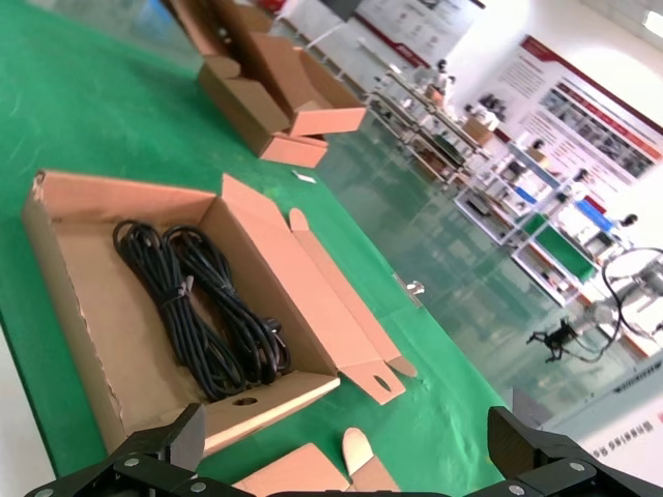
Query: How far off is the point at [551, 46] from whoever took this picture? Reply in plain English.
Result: 4.91 m.
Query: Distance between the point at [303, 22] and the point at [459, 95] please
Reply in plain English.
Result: 2.57 m or so.
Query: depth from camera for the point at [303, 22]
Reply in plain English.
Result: Its depth is about 5.98 m.
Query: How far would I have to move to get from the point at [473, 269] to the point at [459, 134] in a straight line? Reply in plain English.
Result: approx 1.74 m
